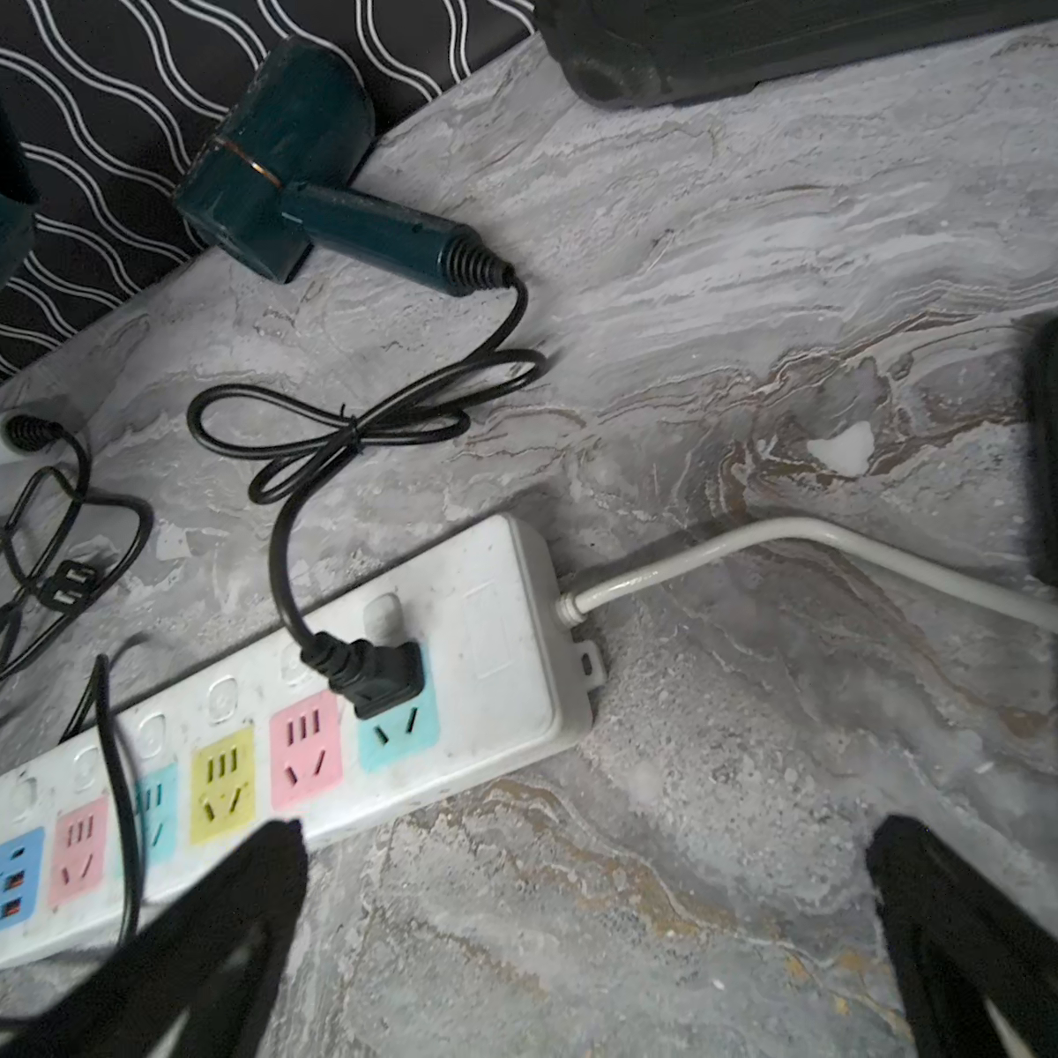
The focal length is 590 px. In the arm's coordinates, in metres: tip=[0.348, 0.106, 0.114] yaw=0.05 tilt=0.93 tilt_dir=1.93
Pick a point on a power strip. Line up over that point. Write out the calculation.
Power strip: pixel (247, 747)
Where the gripper would land: (739, 829)
Gap right in the image ≈ -0.183 m
Gap up in the image ≈ 0.024 m
Image right, in the arm's axes = (cos(yaw), sin(yaw)) = (cos(0.05), sin(0.05)) = (0.999, 0.050)
Image up, in the arm's axes = (-sin(yaw), cos(yaw)) = (-0.050, 0.999)
Move = gap right * image right + gap up * image up = -0.183 * (0.999, 0.050) + 0.024 * (-0.050, 0.999) = (-0.184, 0.015) m
Goal = tip + move = (0.348, 0.106) + (-0.184, 0.015) = (0.164, 0.121) m
Length of the move = sqrt((-0.184)^2 + 0.015^2) = 0.185 m
Lined up before the move (within 0.02 m)? 0.185 >= 0.02, so no
